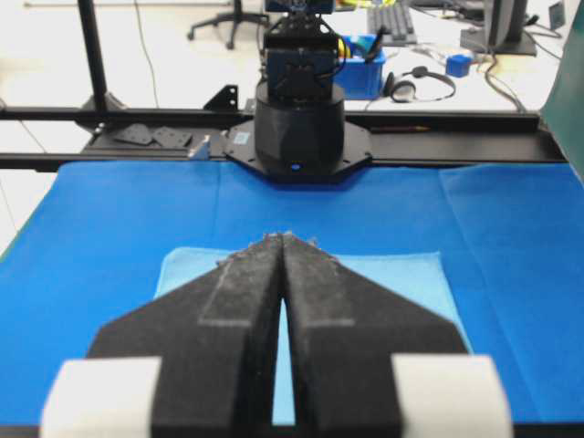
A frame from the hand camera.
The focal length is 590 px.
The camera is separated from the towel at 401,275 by 59.4cm.
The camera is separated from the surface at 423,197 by 70.6cm.
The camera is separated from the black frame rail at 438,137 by 82.4cm.
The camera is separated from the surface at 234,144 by 76.4cm.
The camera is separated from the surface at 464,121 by 84.1cm.
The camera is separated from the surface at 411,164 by 76.1cm.
